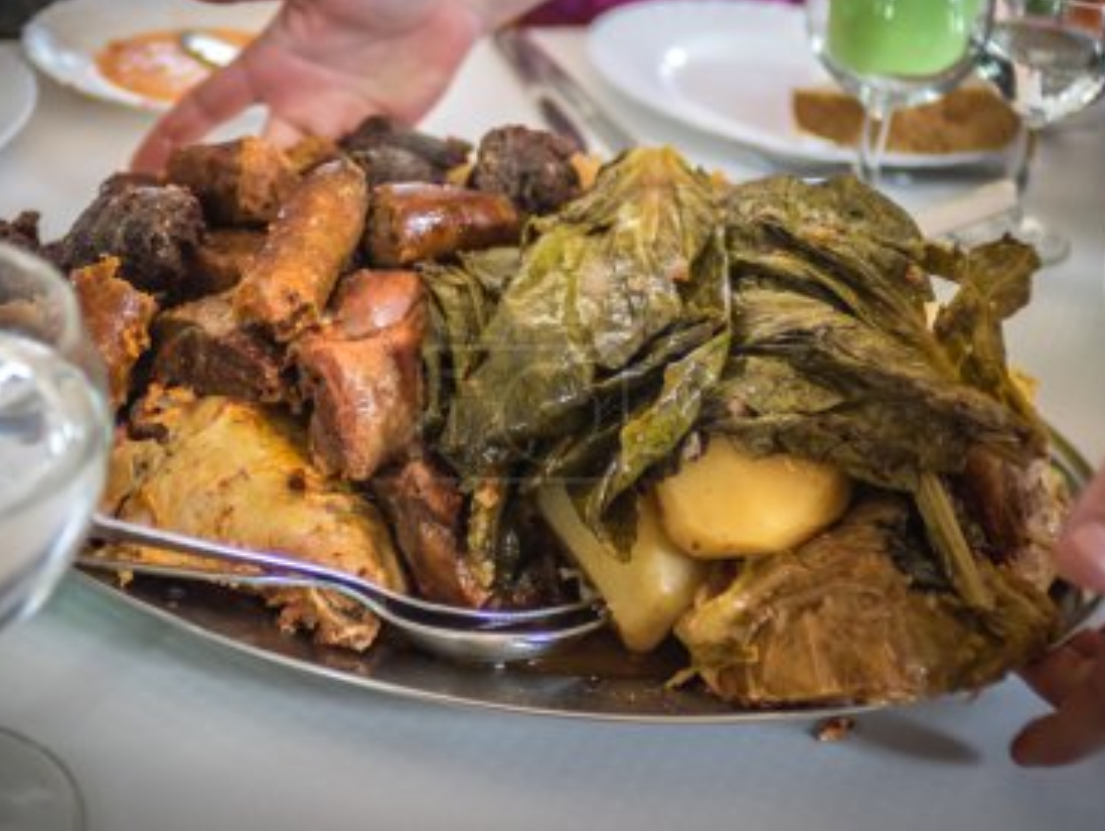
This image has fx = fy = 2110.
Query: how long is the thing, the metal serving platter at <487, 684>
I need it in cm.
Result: approximately 33.9 centimeters
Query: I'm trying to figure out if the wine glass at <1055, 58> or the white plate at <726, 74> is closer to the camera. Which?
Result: the wine glass
